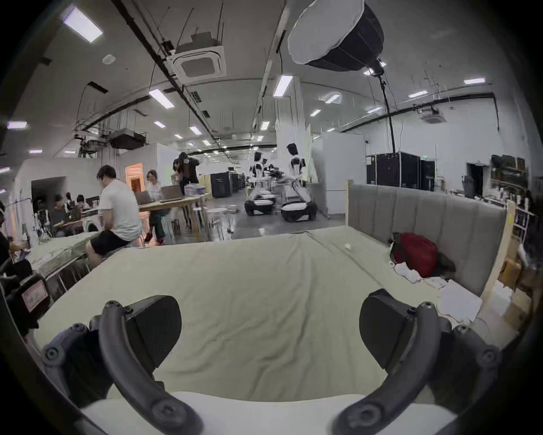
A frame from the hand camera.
The surface at (x=298, y=341) and the surface at (x=337, y=235) are 84.7 cm apart.
In this image, the depth of the surface at (x=298, y=341) is roughly 35.0 cm.
The surface at (x=337, y=235) has a depth from the camera of 106.9 cm.
